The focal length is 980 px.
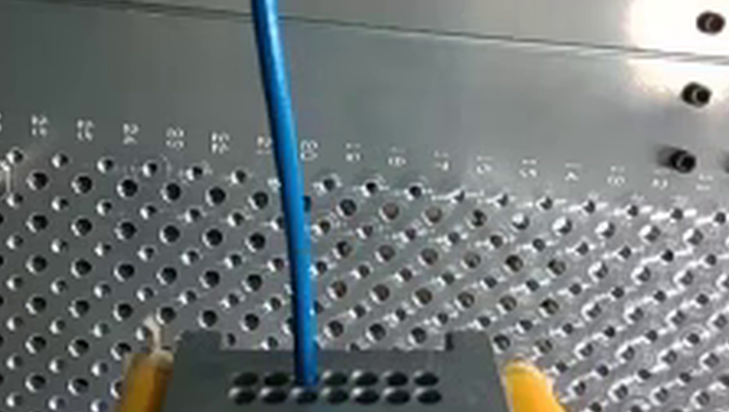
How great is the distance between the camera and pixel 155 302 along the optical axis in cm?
45.6

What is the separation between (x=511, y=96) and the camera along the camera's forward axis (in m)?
0.440

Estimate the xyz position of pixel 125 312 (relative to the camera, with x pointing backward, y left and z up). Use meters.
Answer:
(-0.461, 0.113, -0.050)

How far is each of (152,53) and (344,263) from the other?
0.128m

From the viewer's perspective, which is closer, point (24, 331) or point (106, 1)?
point (106, 1)

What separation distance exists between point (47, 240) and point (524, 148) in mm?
221

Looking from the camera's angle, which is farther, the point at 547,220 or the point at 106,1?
the point at 547,220

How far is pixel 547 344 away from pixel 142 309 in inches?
7.64

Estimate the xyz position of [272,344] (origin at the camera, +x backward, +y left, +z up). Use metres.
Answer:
(-0.470, 0.044, -0.067)

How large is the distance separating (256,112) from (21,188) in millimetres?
112

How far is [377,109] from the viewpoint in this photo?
0.438 metres

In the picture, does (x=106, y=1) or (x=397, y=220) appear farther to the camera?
(x=397, y=220)

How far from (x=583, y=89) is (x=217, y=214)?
0.565 ft

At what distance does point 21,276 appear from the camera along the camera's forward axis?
45.0 centimetres

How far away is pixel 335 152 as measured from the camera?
44.3 centimetres

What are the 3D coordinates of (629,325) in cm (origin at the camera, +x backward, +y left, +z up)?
(-47.1, -12.5, -5.7)

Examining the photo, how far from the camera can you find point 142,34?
42.5 centimetres

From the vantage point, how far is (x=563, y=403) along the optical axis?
0.481 m

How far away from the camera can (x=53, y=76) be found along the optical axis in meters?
0.428

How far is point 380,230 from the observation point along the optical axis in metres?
0.453

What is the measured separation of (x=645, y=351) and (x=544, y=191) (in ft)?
0.313
